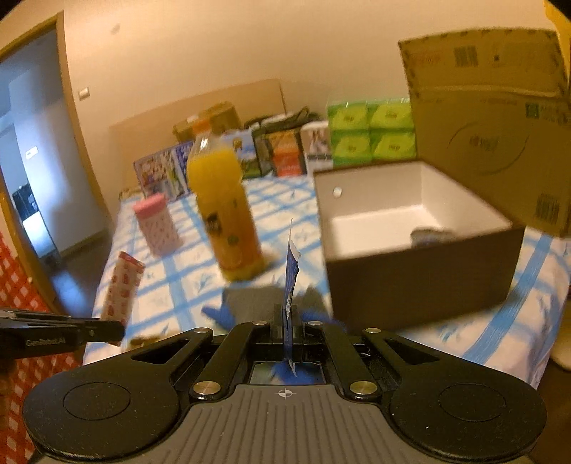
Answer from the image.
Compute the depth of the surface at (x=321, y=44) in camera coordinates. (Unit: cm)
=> Close to 130.3 cm.
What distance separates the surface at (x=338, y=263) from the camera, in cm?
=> It's 24.5 cm away.
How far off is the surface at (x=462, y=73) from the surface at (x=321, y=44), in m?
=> Around 1.321 m, point to point.
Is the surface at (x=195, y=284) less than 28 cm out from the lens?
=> No.
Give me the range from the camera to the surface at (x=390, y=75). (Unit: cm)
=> About 106.3 cm.
